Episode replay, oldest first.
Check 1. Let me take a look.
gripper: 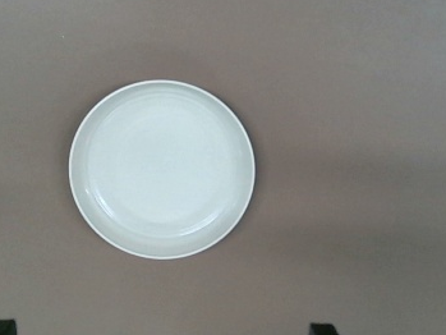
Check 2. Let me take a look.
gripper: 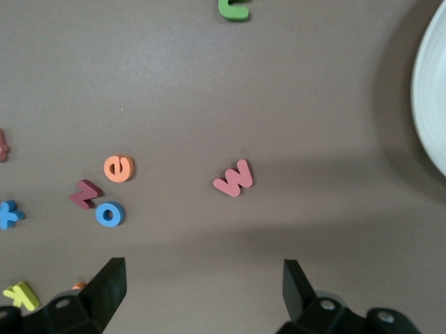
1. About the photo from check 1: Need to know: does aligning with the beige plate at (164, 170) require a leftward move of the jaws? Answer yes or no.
yes
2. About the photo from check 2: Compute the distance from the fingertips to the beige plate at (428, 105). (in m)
0.206
